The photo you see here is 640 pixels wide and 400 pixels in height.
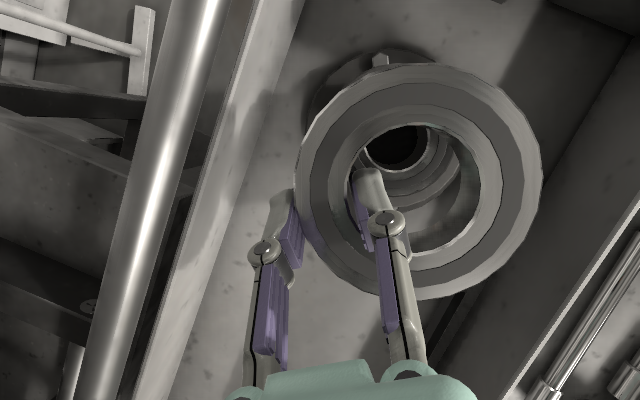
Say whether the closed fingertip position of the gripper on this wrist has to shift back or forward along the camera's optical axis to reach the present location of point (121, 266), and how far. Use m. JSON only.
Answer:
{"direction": "forward", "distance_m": 0.029}

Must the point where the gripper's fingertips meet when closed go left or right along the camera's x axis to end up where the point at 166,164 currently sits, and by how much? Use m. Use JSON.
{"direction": "left", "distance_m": 0.074}

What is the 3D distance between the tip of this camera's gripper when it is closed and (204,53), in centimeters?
8.7

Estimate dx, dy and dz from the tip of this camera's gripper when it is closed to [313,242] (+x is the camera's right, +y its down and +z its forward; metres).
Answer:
(-0.006, 0.011, -0.002)

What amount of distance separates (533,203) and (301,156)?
8.5 centimetres

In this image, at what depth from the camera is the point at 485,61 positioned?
22.0cm

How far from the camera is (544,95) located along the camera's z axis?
0.726 feet

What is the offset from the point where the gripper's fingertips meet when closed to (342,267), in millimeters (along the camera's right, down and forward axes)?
(6, 21, -1)

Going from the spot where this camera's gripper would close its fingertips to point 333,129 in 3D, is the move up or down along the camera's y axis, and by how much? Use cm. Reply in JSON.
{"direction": "up", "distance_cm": 3.1}

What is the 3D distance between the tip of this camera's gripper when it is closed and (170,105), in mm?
83

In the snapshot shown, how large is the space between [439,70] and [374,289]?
0.084 meters

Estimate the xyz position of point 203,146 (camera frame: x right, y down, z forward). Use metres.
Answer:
(-0.294, -0.135, 0.813)

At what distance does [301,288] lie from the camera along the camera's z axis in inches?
10.76

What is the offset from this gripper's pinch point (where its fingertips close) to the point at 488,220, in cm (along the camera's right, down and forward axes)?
(5.8, 0.2, -1.2)

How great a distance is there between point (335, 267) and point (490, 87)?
0.085 metres

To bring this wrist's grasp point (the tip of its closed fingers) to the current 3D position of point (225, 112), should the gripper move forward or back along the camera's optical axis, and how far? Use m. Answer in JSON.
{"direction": "forward", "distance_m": 0.043}

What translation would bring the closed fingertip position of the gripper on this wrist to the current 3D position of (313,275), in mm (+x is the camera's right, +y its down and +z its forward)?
(-9, 57, 140)

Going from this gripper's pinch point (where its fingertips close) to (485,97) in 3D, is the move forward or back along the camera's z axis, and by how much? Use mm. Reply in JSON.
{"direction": "back", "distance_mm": 21}

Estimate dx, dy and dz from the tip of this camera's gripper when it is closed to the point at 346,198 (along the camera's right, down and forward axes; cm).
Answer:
(0.7, -0.7, -0.6)

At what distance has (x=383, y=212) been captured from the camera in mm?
105
